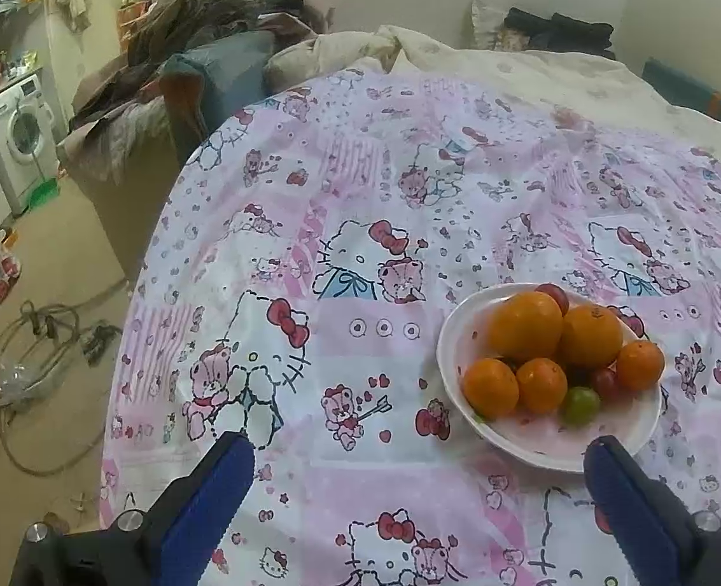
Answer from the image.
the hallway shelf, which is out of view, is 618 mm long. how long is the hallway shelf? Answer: the hallway shelf is 618 mm long.
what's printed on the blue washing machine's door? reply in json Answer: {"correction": "the washing machine is white, not blue", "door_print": "nothing readable"}
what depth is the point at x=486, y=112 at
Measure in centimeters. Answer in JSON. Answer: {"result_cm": 70.3}
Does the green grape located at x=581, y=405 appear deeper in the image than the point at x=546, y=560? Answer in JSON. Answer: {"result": true}
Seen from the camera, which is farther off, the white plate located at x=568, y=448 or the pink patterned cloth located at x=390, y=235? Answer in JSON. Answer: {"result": "pink patterned cloth"}
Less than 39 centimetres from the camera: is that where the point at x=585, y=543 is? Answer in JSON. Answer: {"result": true}
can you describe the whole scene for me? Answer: a cartoon-print cloth is spread over a wide surface, with a plate of fruit sitting on the right side. in the background there's a pile of fabric and a washing machine off to the left. a cable lies on the floor, and two dark gripper fingers poke in from the bottom.
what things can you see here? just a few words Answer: fruit, plate, patterned cloth, washing machine, cable
